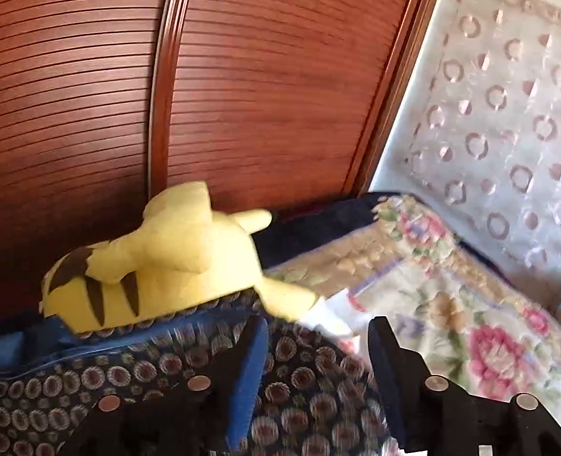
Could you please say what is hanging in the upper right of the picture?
A pale curtain with a ring pattern
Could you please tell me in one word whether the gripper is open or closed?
Open
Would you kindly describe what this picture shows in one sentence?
A yellow plush toy with dark stripes lies on patterned bedding in front of a reddish-brown wooden panel, with two dark gripper fingers in the foreground.
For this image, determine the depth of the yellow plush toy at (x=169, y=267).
363 millimetres.
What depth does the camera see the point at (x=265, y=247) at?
658 millimetres.
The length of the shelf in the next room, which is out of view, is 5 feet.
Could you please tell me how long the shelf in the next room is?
The shelf in the next room is 5 feet long.
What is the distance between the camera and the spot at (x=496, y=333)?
632 millimetres.
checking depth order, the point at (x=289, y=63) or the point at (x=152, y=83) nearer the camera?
The point at (x=152, y=83).
